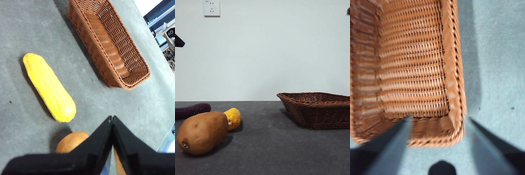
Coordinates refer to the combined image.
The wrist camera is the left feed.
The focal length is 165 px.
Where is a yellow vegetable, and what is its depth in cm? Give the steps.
Position in the image: (49, 88)
Endpoints: (28, 53), (70, 120)
Span in pixels = √((70 − 28)² + (120 − 53)²) = 79 px
Physical span ≈ 13.5 cm
Depth = focal length × physical span / span in pixels = 165 × 13.5 / 79 = 28.2 cm
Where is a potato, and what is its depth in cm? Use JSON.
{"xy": [71, 142], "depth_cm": 24.1}
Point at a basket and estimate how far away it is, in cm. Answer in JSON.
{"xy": [109, 43], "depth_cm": 52.5}
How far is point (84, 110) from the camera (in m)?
0.350
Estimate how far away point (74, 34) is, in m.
0.435
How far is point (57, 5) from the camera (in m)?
0.434
